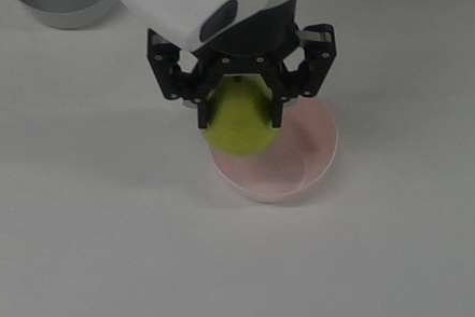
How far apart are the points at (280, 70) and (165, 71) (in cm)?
8.8
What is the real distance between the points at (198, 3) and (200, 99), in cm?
17.3
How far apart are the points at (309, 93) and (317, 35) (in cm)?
5.4
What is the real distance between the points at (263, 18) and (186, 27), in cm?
7.3
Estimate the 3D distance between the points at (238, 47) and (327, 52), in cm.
8.1
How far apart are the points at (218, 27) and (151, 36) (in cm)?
12.5
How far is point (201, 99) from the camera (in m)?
0.744
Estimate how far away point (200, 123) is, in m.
0.774
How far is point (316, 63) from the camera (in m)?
0.715
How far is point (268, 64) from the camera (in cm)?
70.1
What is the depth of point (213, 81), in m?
0.718
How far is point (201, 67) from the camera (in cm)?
73.0
